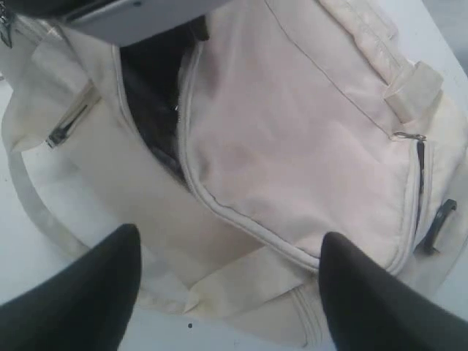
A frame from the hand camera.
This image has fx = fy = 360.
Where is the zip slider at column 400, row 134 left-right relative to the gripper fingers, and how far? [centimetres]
Right 18.3 cm.
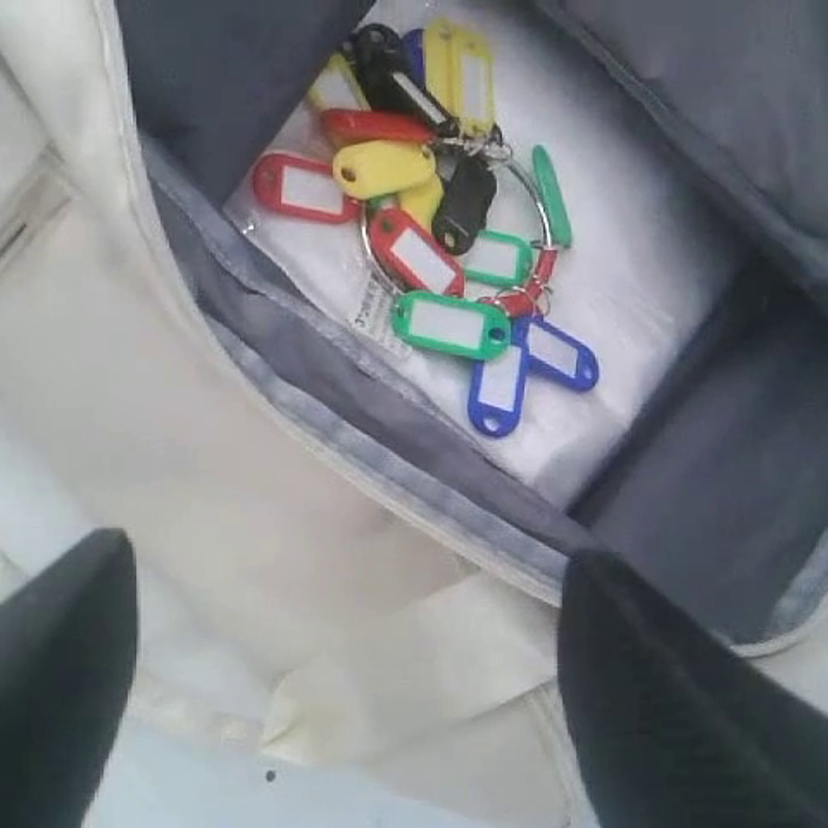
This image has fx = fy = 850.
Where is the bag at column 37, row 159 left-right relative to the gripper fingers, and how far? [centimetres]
Left 7.9 cm.
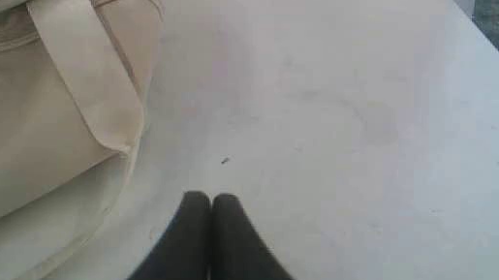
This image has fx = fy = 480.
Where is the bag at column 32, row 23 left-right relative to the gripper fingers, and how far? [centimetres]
Left 10.2 cm.
